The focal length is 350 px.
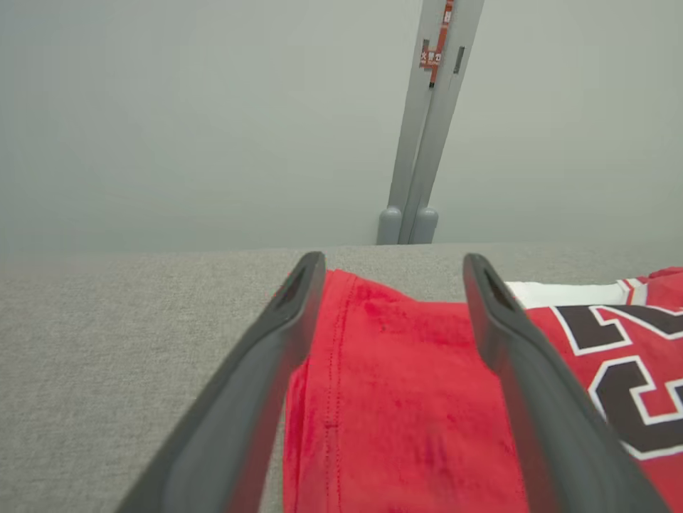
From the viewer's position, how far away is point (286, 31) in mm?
416

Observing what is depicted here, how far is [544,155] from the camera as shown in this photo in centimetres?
56.3

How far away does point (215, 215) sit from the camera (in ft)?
1.856

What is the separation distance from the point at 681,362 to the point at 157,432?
0.246 meters

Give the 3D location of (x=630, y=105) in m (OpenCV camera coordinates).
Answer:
(0.483, -0.254, 0.517)

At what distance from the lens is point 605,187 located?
24.40 inches

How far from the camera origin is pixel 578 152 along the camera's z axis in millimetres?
564

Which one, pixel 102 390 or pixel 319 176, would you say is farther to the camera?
pixel 319 176

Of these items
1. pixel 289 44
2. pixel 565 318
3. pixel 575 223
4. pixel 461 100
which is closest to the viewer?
pixel 565 318

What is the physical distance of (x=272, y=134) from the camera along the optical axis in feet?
1.620

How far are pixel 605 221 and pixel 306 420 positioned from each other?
783mm

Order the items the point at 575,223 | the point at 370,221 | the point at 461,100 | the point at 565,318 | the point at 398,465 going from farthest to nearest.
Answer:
the point at 575,223 > the point at 370,221 > the point at 461,100 > the point at 565,318 > the point at 398,465

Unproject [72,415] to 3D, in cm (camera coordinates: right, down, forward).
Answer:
(-12.7, 7.5, 17.5)

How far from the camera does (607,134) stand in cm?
54.7

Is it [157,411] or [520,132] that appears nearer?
[157,411]

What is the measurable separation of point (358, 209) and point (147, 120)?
322 millimetres

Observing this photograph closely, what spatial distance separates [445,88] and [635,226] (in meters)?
0.576

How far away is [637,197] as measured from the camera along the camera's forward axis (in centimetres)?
64.4

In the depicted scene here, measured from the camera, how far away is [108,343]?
0.208 meters

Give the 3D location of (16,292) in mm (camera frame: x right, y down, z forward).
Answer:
(-210, 23, 239)

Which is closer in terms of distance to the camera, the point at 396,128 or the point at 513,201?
the point at 396,128

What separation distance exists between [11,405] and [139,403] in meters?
0.061

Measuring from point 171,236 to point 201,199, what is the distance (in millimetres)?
86
